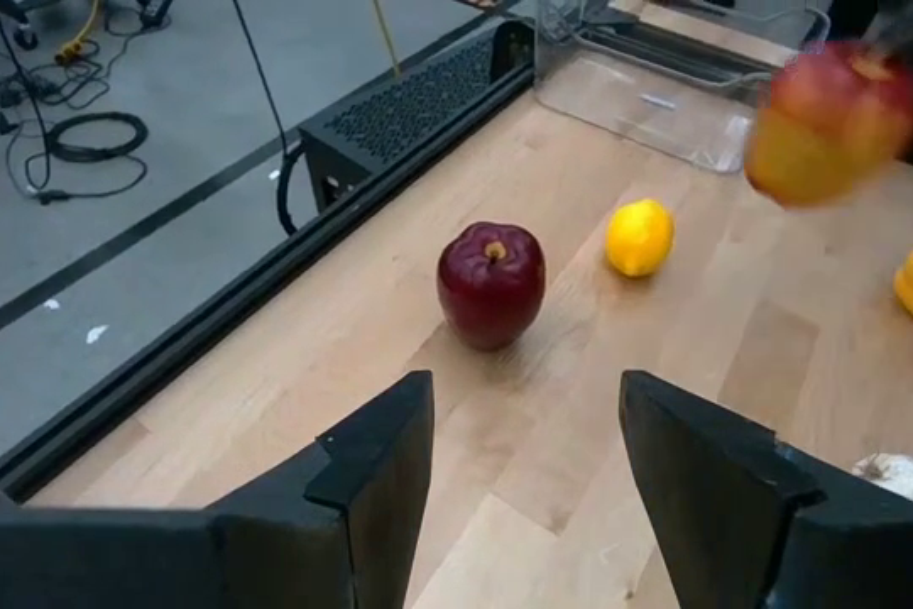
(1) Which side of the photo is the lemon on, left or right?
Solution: right
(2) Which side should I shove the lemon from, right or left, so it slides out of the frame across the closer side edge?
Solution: left
